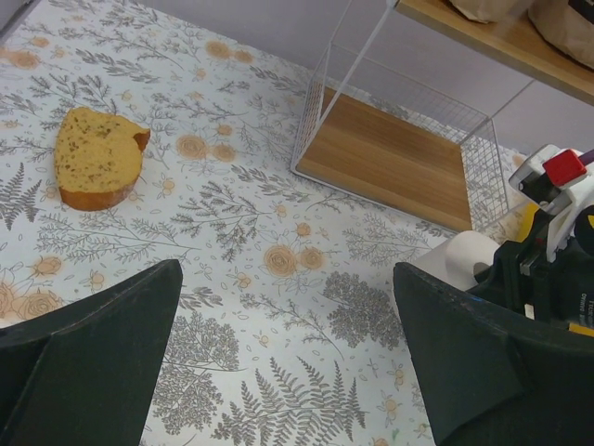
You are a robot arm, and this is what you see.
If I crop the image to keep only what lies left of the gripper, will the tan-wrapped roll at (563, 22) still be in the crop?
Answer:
no
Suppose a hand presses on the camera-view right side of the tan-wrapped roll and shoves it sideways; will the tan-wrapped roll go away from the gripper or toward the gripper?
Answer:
toward the gripper
